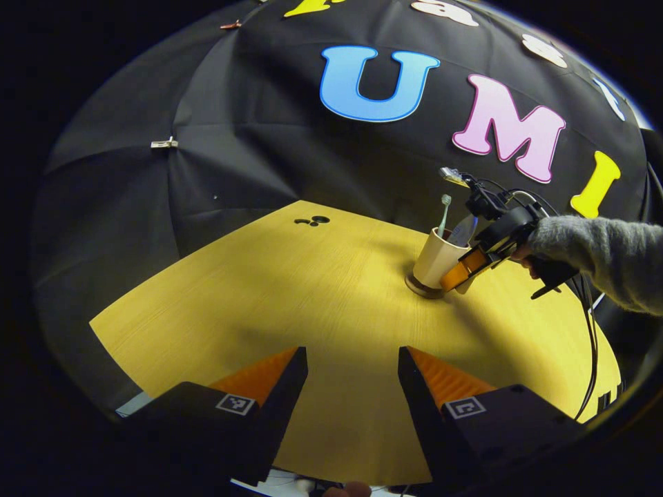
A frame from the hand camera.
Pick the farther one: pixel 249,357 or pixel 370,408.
pixel 249,357

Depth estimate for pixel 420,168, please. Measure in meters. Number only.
0.562

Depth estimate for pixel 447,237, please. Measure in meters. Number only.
0.362

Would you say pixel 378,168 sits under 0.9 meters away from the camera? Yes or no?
yes

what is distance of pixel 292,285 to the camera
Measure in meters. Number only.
0.360

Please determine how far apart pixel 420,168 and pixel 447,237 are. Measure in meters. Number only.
0.317

